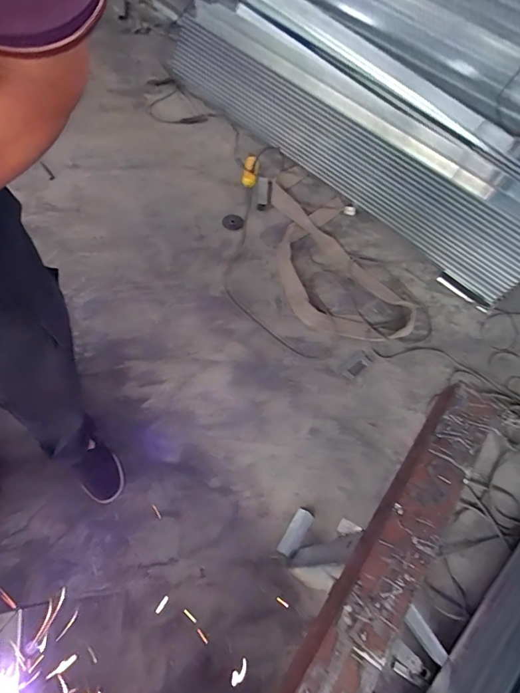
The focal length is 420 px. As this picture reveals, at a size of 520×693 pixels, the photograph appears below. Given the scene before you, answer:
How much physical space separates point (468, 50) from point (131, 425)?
1.443 meters

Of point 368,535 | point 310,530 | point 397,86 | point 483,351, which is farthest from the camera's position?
point 483,351

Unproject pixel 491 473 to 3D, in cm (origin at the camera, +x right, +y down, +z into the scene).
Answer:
(71.8, 39.4, 130.8)

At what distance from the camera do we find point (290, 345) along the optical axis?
4.809ft

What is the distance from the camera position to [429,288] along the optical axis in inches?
64.98

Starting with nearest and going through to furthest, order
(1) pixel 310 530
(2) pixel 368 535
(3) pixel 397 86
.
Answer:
(2) pixel 368 535 < (1) pixel 310 530 < (3) pixel 397 86

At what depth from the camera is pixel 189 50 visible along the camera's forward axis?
7.067 ft

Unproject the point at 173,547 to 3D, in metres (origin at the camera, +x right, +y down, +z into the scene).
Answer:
(-0.230, 0.538, 1.126)

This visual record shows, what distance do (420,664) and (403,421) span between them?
0.639m

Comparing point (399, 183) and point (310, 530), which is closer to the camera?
point (310, 530)

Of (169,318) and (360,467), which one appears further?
(169,318)

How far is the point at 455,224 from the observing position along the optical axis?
5.030 ft

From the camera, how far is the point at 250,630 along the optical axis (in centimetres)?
106.1

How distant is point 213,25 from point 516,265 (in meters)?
1.811

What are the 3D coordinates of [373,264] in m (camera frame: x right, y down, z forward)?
(0.452, -0.327, 1.678)

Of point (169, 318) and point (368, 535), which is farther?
point (169, 318)

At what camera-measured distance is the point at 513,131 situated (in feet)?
4.842

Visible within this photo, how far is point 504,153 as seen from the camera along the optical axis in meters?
1.475

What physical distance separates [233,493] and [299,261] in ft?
2.943

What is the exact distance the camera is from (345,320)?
1514 millimetres

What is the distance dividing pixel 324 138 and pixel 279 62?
38.2 cm

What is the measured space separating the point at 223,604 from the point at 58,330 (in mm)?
837

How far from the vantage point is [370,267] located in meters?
1.674
